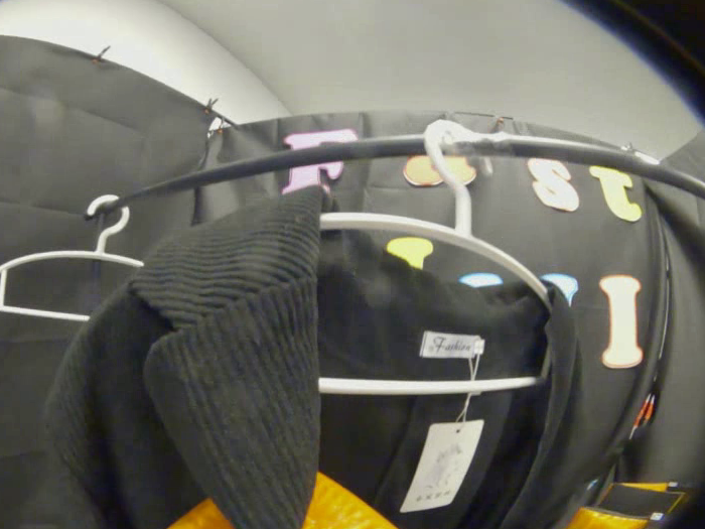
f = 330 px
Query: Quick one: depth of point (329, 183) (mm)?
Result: approx. 1123 millimeters
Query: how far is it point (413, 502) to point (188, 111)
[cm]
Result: approx. 164.2 centimeters
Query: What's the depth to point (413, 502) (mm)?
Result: approx. 189 millimeters
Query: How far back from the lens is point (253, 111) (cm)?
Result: approx. 219.6 centimeters
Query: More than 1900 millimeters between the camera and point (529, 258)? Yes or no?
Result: no
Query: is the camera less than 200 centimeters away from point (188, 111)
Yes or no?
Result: yes
